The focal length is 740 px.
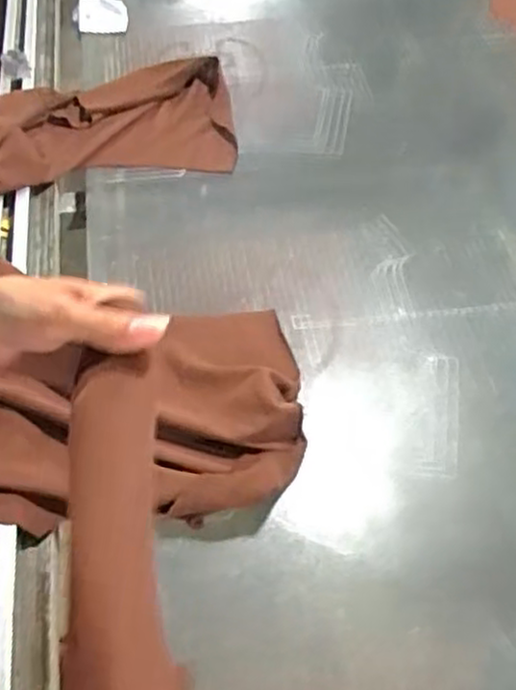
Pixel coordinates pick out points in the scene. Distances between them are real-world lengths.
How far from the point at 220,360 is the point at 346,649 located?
30.9 centimetres

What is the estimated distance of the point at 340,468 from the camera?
2.522ft

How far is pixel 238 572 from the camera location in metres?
0.699

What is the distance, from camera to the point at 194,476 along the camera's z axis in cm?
72.6

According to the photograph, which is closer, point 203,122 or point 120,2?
point 203,122

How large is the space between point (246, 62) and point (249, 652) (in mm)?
859

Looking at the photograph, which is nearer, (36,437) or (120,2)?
(36,437)

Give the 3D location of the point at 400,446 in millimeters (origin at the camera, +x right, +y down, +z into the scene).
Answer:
(145, 104, 790)

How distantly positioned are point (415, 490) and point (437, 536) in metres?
0.048

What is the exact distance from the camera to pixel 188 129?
1.054m

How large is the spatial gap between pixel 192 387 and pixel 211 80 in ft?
1.738

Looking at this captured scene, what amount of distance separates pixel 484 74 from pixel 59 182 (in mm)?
674

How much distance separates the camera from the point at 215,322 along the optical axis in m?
0.852

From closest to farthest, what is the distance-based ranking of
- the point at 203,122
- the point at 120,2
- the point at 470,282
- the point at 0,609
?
the point at 0,609 → the point at 470,282 → the point at 203,122 → the point at 120,2

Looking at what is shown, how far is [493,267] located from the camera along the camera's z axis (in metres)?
0.940

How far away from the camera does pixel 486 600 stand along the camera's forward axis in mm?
709

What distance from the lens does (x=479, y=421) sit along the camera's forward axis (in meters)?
0.817

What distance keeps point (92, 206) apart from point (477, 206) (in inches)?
20.13

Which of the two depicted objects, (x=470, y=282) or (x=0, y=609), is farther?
(x=470, y=282)

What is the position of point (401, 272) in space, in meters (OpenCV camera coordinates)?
(0.174, -0.090, 0.932)

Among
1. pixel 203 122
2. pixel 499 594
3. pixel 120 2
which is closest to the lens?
pixel 499 594

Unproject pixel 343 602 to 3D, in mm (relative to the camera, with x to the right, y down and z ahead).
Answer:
(76, 235, 699)

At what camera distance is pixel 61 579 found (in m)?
0.684
